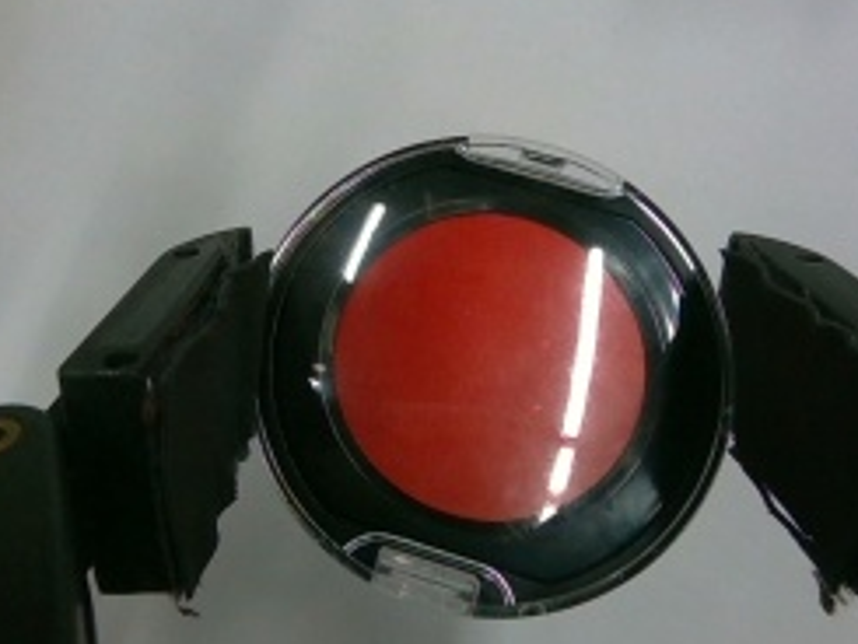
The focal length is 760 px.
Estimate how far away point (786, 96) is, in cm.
21.9
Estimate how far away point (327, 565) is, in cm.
17.2
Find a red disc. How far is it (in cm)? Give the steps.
Location: (485, 337)
Opposite edges: (334, 367), (642, 367)
Span in the image = 642 - 334 = 308 px
True span ≈ 3.5 cm
Distance = focal length · true span / span in the image = 760 · 3.5 / 308 = 8.6 cm
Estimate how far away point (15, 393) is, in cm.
18.6
